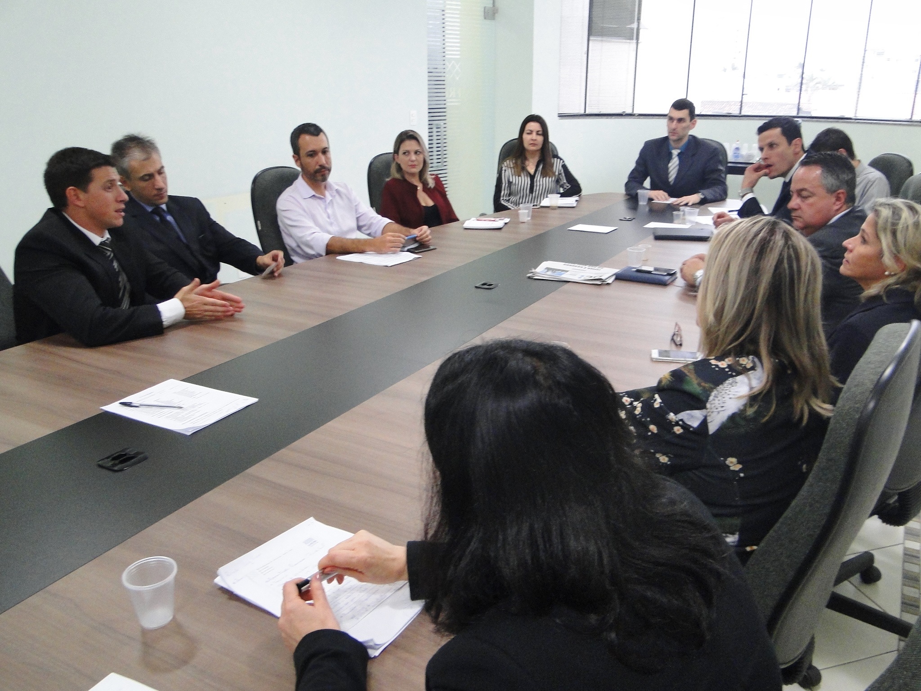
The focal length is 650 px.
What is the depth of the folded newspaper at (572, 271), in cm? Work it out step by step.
Endpoints: (530, 270), (614, 278)
True size ≈ 35.1 cm
Size in pixels = √((614 − 530)² + (278 − 270)²) = 84 px
Distance from the camera = focal length × true size / size in pixels = 650 × 35.1 / 84 = 271.6 cm
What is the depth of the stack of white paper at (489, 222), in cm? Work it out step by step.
Endpoints: (464, 222), (506, 223)
True size ≈ 24.5 cm
Size in pixels = √((506 − 464)² + (223 − 222)²) = 42 px
Distance from the camera = focal length × true size / size in pixels = 650 × 24.5 / 42 = 379.2 cm
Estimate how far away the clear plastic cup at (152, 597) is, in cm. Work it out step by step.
Endpoints: (150, 556), (150, 629)
True size ≈ 10.3 cm
Size in pixels = 629 − 556 = 73 px
Distance from the camera = focal length × true size / size in pixels = 650 × 10.3 / 73 = 91.7 cm
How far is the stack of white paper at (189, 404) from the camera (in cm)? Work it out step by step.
Endpoints: (102, 409), (256, 399)
True size ≈ 38.0 cm
Size in pixels = √((256 − 102)² + (409 − 399)²) = 154 px
Distance from the camera = focal length × true size / size in pixels = 650 × 38.0 / 154 = 160.4 cm
